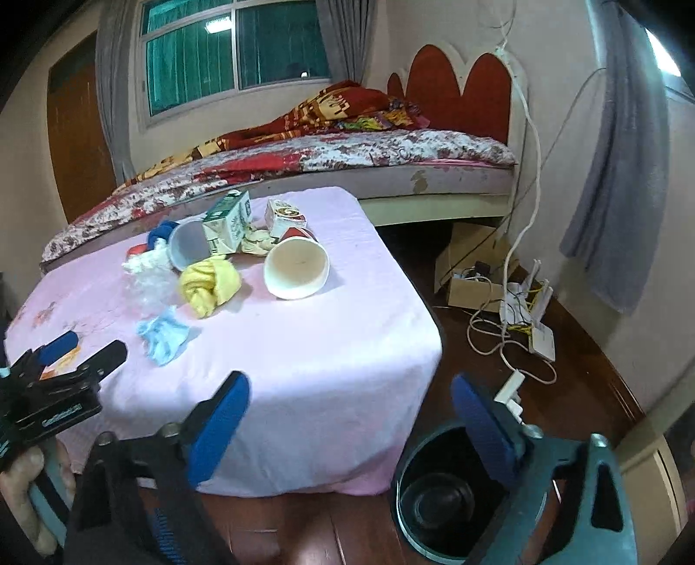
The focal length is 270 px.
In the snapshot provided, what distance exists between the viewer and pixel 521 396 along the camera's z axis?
0.61 meters

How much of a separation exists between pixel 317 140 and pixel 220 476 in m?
1.13

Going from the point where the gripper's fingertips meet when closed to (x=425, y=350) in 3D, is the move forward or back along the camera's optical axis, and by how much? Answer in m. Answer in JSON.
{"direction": "forward", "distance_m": 0.106}

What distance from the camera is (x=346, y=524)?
0.41 m

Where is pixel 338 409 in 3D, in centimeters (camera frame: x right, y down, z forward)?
(-1.2, 10.8, 24.7)

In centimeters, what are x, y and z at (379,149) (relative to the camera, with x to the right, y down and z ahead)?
(8.7, -44.2, 69.8)

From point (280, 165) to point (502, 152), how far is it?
75.7 centimetres

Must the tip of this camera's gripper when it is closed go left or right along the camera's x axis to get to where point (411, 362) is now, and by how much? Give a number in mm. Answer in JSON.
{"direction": "right", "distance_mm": 54}

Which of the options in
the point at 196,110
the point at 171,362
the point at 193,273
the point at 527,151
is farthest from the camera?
the point at 196,110

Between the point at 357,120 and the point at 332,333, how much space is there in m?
1.42

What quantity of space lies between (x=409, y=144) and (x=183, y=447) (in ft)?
2.89

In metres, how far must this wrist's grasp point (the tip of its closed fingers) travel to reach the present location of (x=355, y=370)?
0.10

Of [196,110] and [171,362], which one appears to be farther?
[196,110]

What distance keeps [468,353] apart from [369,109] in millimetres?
1318

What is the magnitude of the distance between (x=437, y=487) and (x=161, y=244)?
0.70 metres

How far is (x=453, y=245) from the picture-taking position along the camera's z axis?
3.350 feet

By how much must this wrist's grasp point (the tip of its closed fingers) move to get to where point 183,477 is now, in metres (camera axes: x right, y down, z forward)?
(-0.048, 0.014, -0.078)

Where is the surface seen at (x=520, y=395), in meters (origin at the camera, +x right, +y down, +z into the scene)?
(0.485, 0.273, 0.612)

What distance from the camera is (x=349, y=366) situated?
0.745 ft

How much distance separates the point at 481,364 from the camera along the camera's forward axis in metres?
0.71

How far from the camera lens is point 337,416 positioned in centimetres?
25.6

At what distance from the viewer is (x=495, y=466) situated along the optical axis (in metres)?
0.07

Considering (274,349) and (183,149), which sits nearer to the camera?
(274,349)

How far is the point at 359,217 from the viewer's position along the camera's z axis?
457 millimetres

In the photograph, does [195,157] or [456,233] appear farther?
[195,157]

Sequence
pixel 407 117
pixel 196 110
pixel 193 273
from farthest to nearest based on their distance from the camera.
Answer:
pixel 196 110, pixel 407 117, pixel 193 273

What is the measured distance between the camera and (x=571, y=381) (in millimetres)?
605
